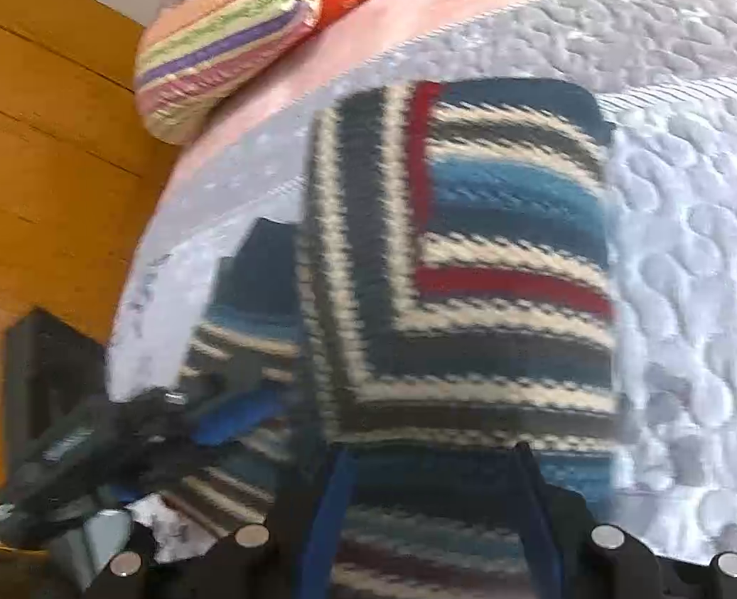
**Could you estimate how much farther the spot at pixel 560,69 is from the camera than the spot at pixel 633,411 (millimeters)?**
93 mm

**Compare the spot at pixel 393,77 with the spot at pixel 651,83: which one is closer to the camera?**
the spot at pixel 651,83

**quick check: the spot at pixel 583,445 or the spot at pixel 732,107 closer to cam?**
the spot at pixel 583,445

**Give me the range from the camera to the spot at pixel 130,249. Give it in millimeters.**
1729 mm

**How long would a straight line from the spot at pixel 633,411 to the spot at pixel 130,249 be (millimeters)?**
1987 mm

